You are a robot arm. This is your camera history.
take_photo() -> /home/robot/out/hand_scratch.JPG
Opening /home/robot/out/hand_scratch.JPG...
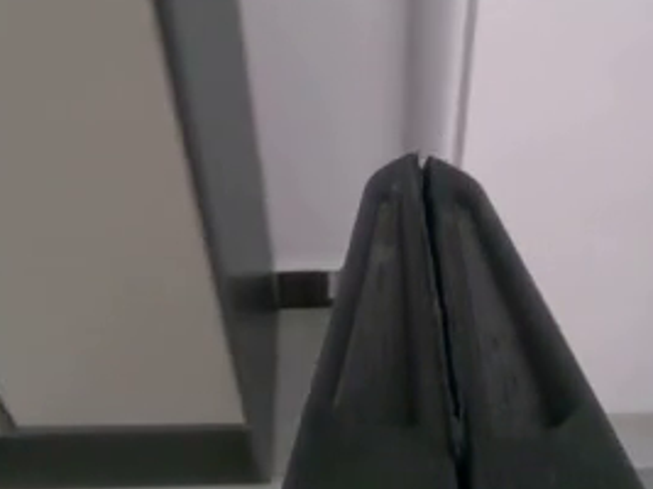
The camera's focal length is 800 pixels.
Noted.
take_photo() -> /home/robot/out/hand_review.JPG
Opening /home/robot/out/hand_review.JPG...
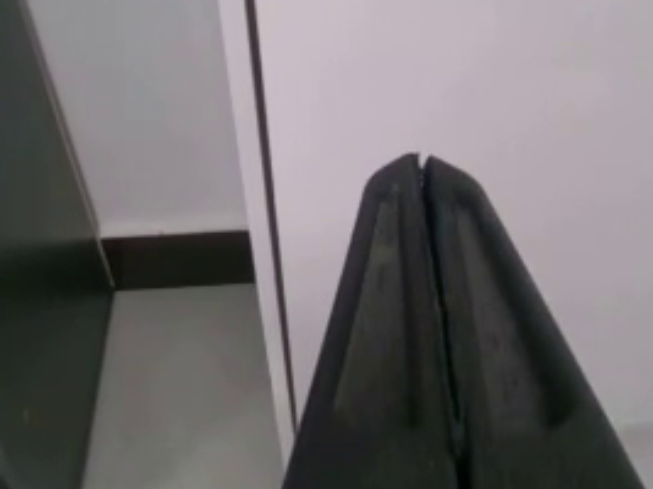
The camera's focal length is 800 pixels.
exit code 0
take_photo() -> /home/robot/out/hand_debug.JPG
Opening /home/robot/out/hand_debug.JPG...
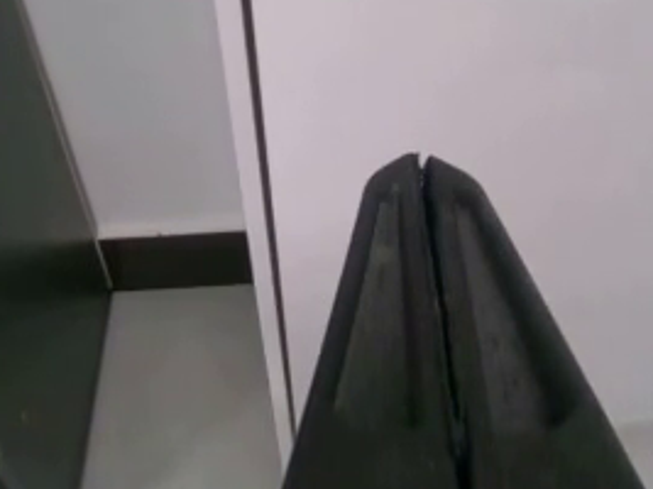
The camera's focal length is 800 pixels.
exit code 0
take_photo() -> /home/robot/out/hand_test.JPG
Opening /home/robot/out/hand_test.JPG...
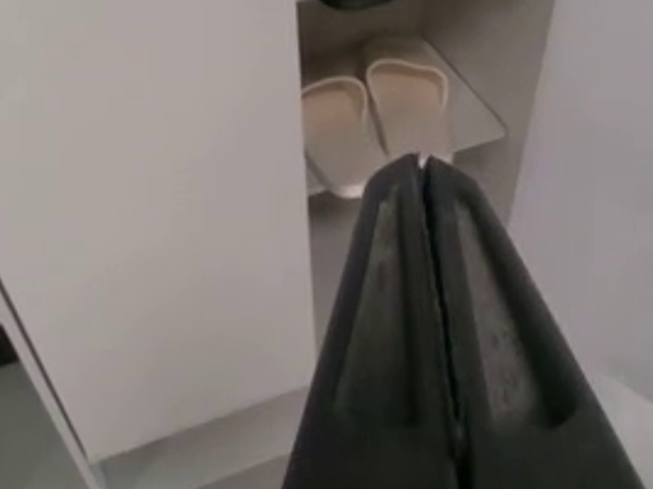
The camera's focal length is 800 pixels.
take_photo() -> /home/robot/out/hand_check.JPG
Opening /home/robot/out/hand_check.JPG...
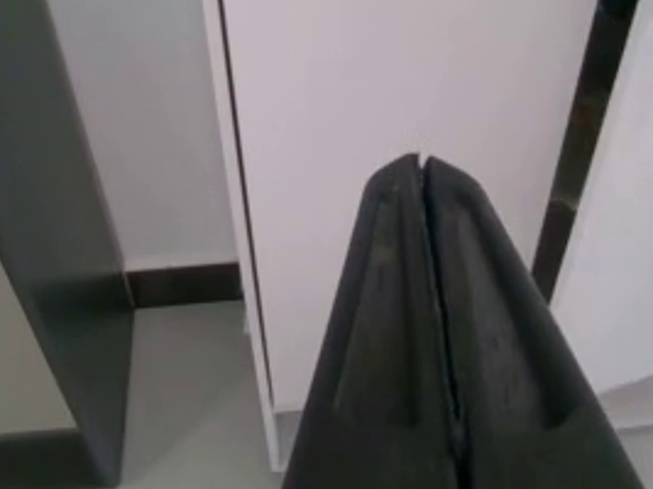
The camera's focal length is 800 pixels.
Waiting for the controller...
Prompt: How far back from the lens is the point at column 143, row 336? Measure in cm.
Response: 108.0

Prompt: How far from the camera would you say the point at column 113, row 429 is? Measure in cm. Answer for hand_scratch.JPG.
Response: 84.6

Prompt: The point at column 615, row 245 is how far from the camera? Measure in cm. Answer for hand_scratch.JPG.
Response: 63.9

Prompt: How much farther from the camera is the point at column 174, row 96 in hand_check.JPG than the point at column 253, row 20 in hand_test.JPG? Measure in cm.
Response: 35.5

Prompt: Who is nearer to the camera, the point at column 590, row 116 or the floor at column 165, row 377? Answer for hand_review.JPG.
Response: point at column 590, row 116

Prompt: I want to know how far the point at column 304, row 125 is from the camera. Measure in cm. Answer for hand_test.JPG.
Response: 79.7

